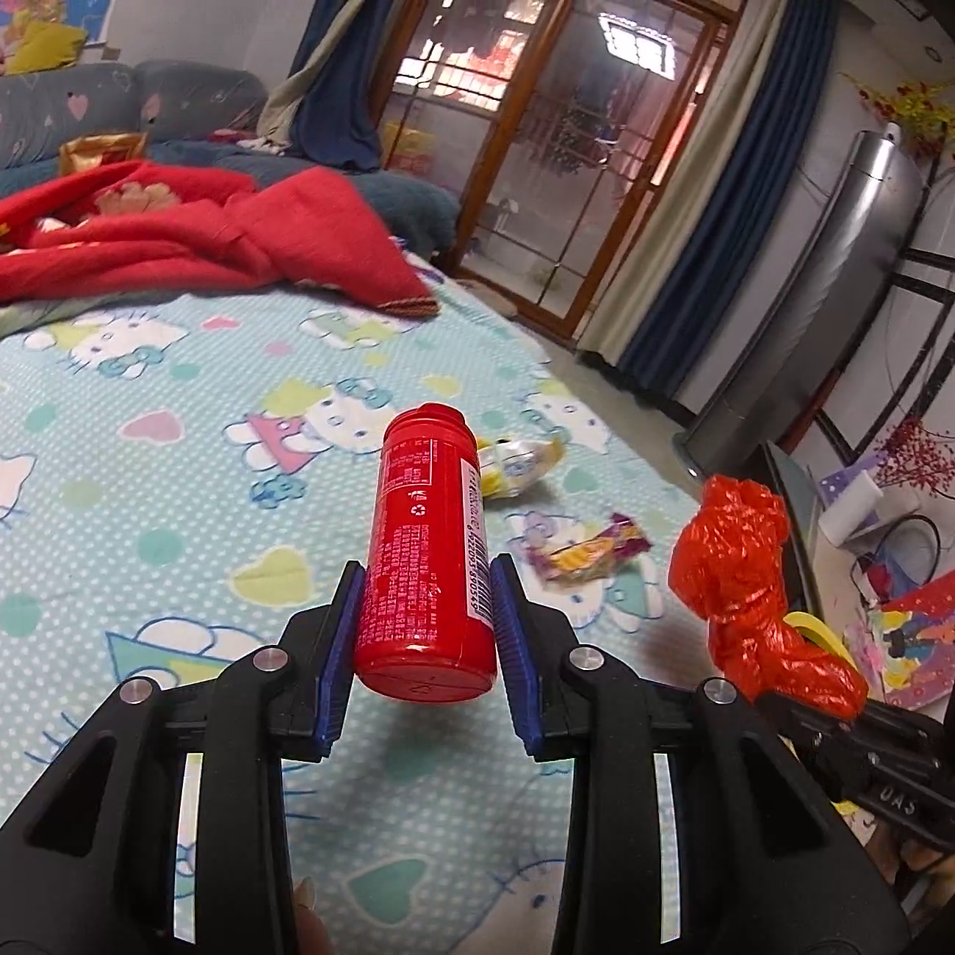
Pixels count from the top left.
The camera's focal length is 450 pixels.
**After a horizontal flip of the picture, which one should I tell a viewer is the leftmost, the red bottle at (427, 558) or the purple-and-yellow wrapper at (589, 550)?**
the purple-and-yellow wrapper

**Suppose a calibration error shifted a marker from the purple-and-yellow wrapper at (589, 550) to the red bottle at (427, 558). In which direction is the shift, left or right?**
left

